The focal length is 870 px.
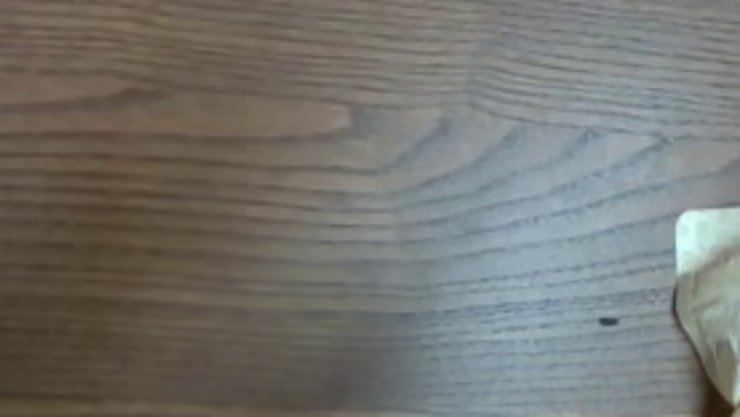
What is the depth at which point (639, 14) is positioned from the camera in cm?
36.7

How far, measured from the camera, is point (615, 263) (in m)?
0.359

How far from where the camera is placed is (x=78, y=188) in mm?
359

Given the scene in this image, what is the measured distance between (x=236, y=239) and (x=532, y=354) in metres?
0.129

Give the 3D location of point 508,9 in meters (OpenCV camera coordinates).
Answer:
(0.059, -0.081, 0.367)

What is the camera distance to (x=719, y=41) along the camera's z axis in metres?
0.367

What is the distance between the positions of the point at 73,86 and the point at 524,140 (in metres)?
0.177

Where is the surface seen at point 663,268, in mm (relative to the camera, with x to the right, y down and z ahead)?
(126, 25, 359)

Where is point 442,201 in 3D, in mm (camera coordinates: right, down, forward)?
(31, -2, 360)

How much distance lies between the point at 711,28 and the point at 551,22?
7.1 cm

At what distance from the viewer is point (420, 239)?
14.14 inches

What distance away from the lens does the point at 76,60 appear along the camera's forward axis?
363 millimetres

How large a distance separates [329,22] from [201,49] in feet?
0.167

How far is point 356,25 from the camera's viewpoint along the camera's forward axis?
36.6 centimetres

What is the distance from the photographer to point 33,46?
0.363m

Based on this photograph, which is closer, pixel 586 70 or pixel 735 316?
pixel 735 316

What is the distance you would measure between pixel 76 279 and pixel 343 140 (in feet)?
0.383

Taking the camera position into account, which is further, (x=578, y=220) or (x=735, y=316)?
(x=578, y=220)

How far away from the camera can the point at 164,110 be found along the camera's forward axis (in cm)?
36.2

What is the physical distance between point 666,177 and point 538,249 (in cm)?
6.4
